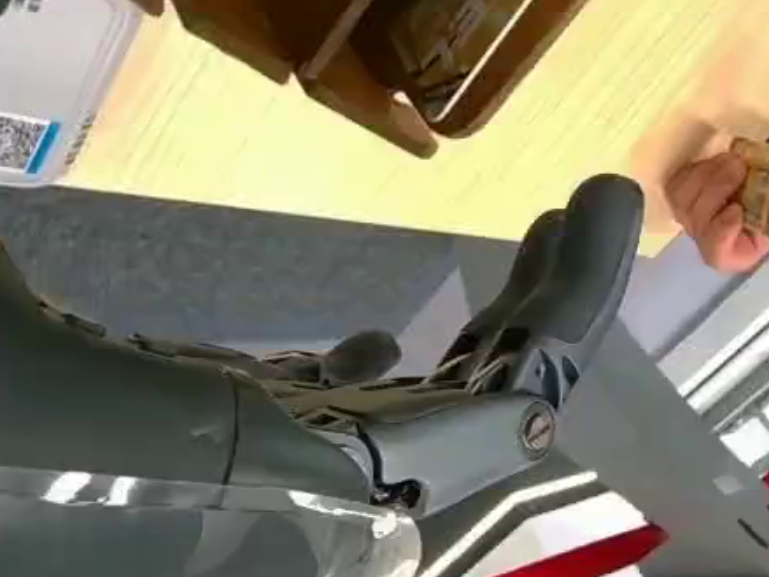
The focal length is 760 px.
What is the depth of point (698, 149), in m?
0.529
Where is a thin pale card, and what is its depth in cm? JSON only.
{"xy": [757, 206], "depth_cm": 49.9}
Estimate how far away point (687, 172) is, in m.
0.527
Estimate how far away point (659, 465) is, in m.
1.124
